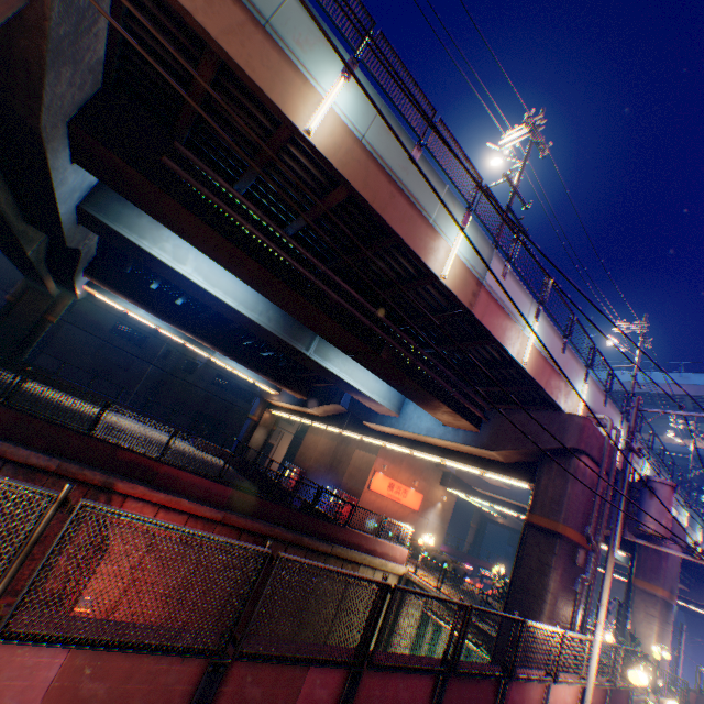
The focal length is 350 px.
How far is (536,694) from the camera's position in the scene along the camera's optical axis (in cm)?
853

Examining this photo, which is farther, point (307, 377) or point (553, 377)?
point (307, 377)

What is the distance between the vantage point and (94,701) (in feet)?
11.4

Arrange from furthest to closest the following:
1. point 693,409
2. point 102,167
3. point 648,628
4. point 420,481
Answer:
point 693,409
point 420,481
point 648,628
point 102,167

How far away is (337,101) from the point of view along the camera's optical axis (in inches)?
313

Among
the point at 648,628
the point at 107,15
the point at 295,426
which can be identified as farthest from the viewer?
the point at 295,426

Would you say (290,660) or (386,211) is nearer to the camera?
(290,660)

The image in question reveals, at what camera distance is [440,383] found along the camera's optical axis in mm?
14672

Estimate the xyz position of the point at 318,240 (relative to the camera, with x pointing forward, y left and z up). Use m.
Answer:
(11.09, 1.06, 3.52)

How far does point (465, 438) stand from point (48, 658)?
16.2 meters

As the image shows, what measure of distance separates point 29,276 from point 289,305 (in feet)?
70.7

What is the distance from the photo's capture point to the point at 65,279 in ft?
71.9

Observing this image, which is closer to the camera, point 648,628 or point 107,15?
point 107,15

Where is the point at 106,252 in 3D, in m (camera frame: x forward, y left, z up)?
(21.56, 15.06, 6.10)

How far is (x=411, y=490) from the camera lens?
106 ft

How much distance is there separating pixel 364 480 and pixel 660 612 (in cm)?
1938

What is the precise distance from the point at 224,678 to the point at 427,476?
31850mm

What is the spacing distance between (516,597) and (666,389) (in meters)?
37.1

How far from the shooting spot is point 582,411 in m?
15.6

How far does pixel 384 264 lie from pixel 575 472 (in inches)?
431

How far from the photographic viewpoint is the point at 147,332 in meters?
41.5

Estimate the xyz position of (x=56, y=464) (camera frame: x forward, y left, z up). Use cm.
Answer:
(1127, 945, -361)

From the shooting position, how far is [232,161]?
9266 millimetres
